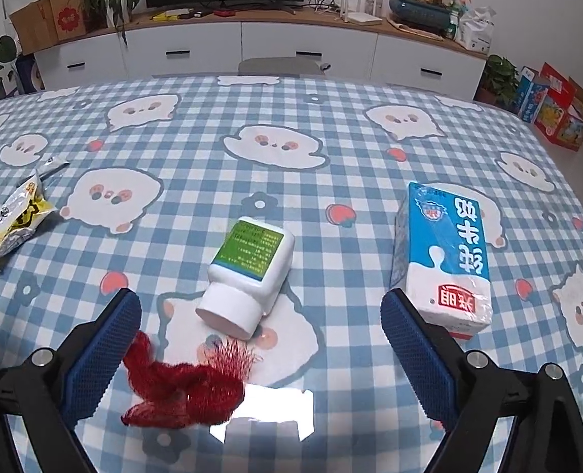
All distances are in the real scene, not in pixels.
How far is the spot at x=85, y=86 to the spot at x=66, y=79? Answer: 124.2 cm
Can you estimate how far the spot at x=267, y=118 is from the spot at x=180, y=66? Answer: 114.7 cm
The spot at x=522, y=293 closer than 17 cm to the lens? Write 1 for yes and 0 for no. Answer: 0
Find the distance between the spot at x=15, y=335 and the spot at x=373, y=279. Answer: 28.3 cm
